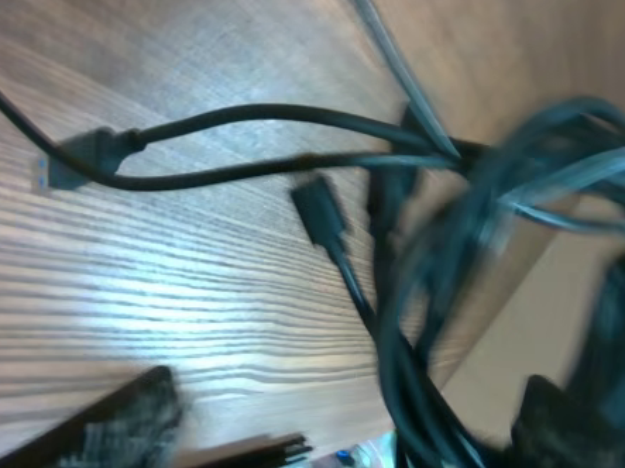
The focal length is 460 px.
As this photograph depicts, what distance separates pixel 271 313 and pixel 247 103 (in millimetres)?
168

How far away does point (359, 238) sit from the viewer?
0.366 metres

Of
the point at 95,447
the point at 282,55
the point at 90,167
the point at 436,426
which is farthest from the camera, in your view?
the point at 282,55

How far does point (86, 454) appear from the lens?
0.067 metres

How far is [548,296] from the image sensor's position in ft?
2.422

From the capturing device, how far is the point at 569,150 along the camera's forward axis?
0.097 meters

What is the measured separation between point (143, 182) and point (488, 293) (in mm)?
578

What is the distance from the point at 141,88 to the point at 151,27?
25 mm

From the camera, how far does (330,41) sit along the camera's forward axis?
244mm

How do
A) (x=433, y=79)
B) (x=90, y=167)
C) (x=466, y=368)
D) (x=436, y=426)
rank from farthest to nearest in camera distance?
(x=466, y=368) > (x=433, y=79) > (x=90, y=167) > (x=436, y=426)

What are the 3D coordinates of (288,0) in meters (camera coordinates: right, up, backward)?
(-0.011, 0.110, -0.217)

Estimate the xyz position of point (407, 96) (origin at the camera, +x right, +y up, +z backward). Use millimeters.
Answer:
(65, 94, -307)

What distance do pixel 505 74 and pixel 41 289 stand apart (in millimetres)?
360

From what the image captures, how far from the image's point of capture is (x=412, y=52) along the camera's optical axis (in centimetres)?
28.7

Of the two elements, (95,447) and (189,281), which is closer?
(95,447)

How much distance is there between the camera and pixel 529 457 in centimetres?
8.6

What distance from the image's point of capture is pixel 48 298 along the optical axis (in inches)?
8.93

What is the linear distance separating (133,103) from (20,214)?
65 mm

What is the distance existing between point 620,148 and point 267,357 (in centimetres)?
32.3

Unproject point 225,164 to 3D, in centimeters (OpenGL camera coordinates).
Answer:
(-4.5, 3.7, -24.7)

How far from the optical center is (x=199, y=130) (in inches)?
8.91

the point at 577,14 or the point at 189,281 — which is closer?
the point at 189,281
